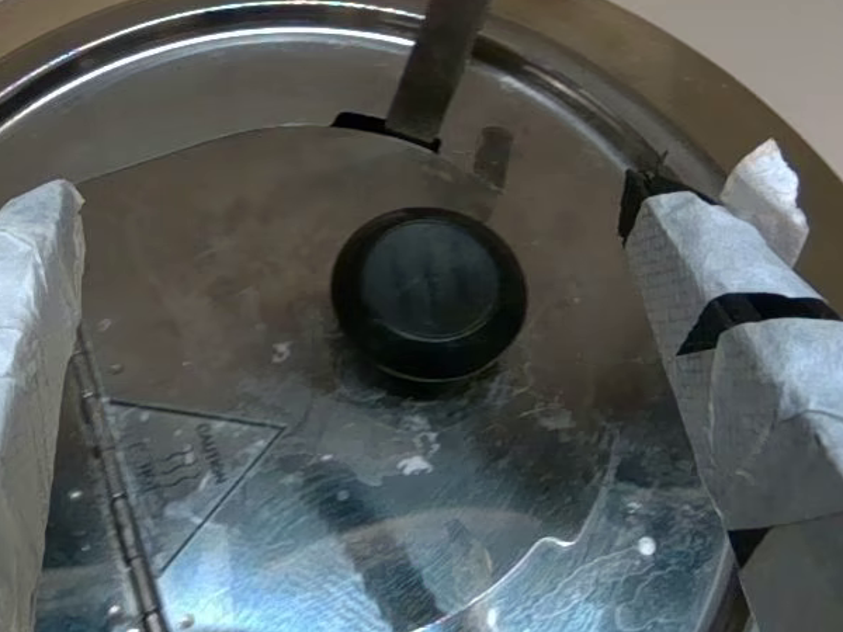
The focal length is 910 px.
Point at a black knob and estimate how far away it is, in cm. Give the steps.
Position in the image: (430, 284)
Edge pixels: (363, 227), (495, 359)
Apparent size = √((495 - 363)² + (359 - 227)²) = 187 px
Actual size ≈ 4.1 cm
Depth = focal length · actual size / apparent size = 910 · 4.1 / 187 = 20.0 cm
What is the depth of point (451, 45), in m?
0.233
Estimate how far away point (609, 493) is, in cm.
19.5
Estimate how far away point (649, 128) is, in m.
0.241
